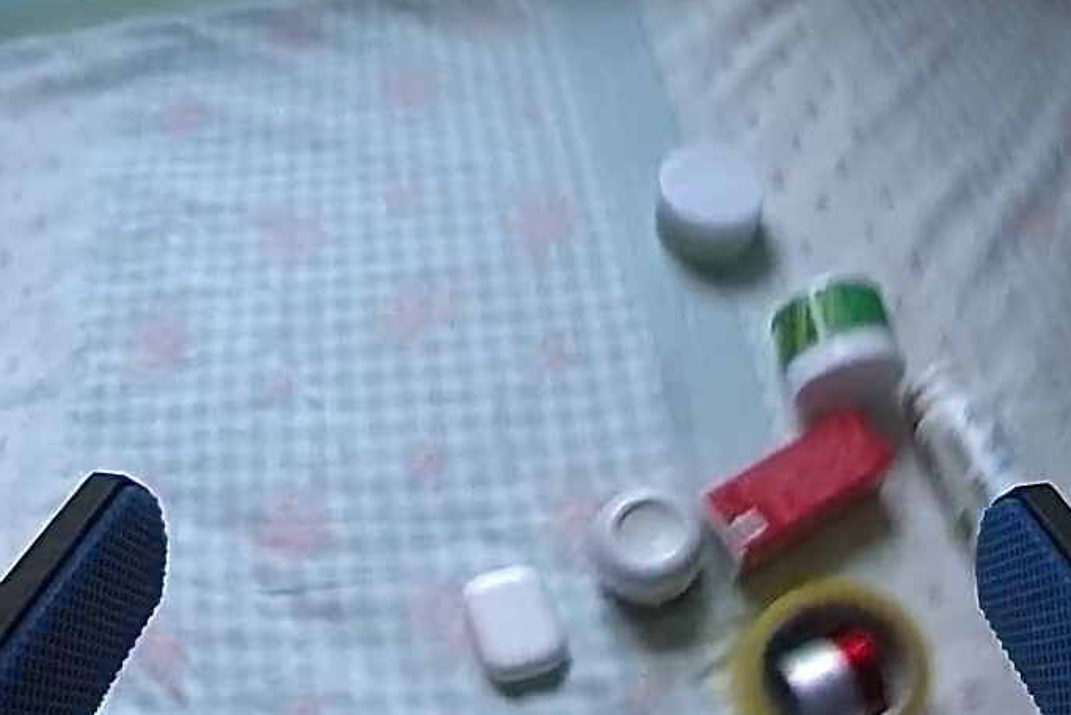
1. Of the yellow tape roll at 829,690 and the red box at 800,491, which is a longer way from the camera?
red box
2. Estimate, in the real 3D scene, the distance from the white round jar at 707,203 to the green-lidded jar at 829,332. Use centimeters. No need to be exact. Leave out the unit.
13
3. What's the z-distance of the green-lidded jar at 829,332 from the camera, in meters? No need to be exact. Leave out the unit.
0.52
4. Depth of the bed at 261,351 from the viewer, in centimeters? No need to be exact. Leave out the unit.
57
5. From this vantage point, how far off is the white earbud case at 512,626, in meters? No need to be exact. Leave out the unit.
0.45
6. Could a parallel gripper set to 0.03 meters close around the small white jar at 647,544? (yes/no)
no
